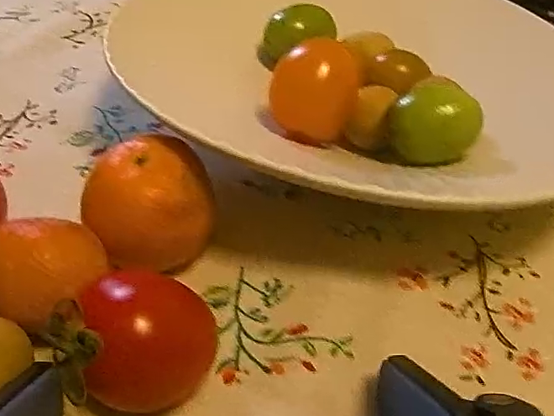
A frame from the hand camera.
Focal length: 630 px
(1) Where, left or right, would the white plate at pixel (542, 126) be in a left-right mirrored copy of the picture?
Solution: left
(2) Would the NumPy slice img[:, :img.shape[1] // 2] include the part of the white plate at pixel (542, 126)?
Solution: no
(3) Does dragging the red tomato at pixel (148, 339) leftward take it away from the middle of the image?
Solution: yes
